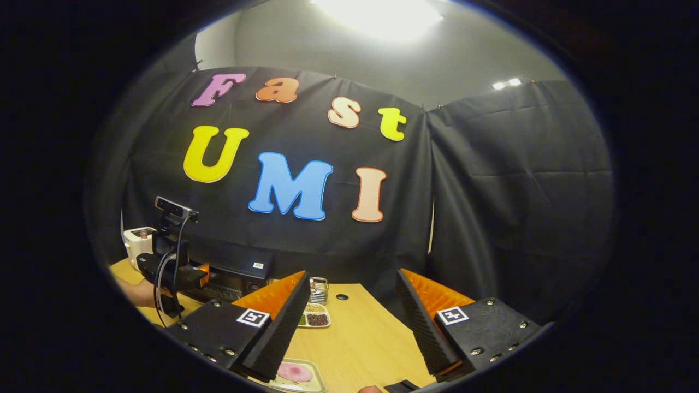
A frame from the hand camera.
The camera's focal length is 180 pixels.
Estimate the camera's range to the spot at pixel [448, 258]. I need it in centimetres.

78.8 centimetres.

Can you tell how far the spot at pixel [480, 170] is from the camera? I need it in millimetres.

726 millimetres.

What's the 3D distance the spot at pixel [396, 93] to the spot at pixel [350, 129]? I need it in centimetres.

63.3 centimetres.

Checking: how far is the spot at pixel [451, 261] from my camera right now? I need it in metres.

0.768 metres.

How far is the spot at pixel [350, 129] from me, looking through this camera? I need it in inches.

33.7 inches.

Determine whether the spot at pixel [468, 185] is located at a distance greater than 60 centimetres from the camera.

Yes.

